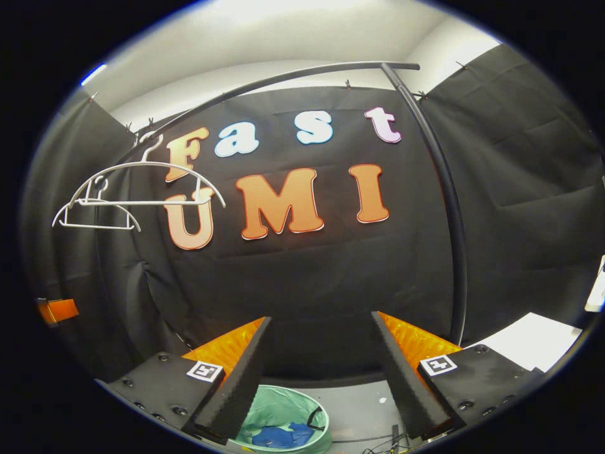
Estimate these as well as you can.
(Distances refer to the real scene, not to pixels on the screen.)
Measure the straight-line distance from point (412, 306) to point (469, 208).
=> ~66.1 cm
In this picture, how far from the camera is point (412, 306)?
=> ~86.8 cm
depth of point (471, 254)
=> ~76.5 cm
Give me the range from the camera to point (397, 123).
=> ~91.5 cm
